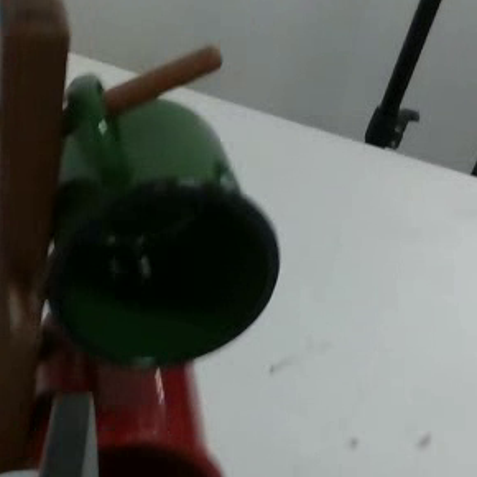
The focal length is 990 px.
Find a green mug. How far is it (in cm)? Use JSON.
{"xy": [165, 262], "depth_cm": 44.0}
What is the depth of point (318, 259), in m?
0.73
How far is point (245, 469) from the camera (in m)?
0.59
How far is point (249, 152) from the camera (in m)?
0.80
